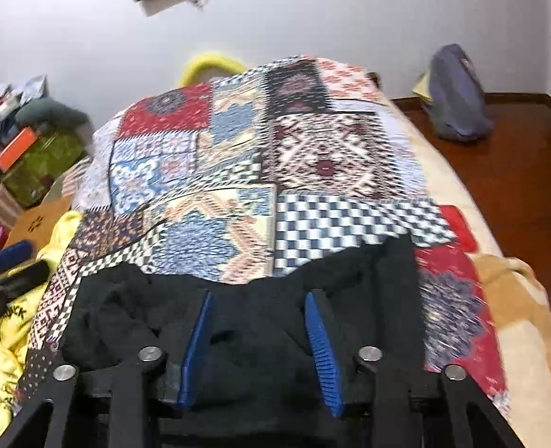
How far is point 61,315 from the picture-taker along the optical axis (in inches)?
16.84

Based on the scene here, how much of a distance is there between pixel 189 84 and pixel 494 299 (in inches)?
60.46

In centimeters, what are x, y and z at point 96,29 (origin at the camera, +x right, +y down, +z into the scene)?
(-92.5, -105.4, 107.0)

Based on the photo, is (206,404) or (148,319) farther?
(148,319)

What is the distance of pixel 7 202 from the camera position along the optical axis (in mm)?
1255

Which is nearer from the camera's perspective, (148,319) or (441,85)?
(148,319)

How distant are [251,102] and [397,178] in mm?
400

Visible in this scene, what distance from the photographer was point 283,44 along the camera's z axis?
1.231 meters

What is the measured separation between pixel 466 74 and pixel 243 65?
1.104 meters

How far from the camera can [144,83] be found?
1.359 metres

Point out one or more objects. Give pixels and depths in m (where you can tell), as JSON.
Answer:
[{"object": "grey bag", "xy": [454, 98], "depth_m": 1.062}, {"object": "yellow garment", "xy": [31, 297]}, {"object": "tan blanket", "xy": [524, 316]}, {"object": "patchwork cover", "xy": [313, 159], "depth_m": 0.518}]

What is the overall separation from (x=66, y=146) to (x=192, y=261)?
5.463 ft

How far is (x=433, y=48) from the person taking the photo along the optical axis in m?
1.148

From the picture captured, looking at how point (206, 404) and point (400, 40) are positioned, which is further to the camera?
point (400, 40)

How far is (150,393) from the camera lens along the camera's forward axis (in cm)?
6.1

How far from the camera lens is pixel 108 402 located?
0.058m

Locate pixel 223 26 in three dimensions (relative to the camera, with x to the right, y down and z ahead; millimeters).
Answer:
(-234, -955, 1150)

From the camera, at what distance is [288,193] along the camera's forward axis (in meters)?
0.446
